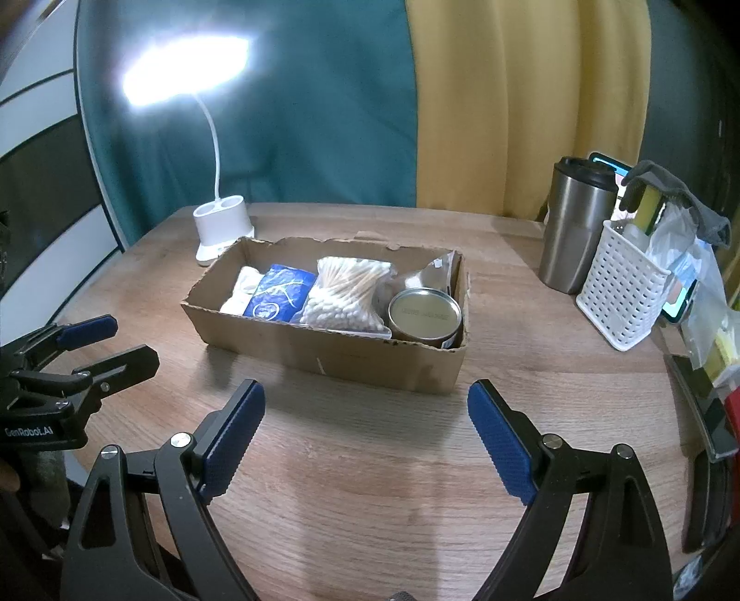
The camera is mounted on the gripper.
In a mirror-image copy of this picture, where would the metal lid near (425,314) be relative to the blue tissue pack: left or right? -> left
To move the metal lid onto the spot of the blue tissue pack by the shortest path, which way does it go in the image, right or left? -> left
